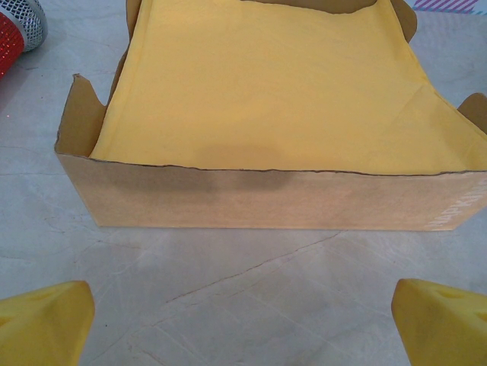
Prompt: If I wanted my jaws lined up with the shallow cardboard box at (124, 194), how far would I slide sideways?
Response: 51 mm to the left

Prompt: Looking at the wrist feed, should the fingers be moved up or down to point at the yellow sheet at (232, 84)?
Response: up

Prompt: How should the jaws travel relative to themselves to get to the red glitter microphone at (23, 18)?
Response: 155 mm to the left; 85 mm up; 175 mm forward

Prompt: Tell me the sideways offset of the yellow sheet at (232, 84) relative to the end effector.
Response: 5 mm to the left

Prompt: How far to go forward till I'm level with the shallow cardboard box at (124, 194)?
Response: about 47 mm

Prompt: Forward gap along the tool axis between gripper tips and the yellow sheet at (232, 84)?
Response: about 135 mm

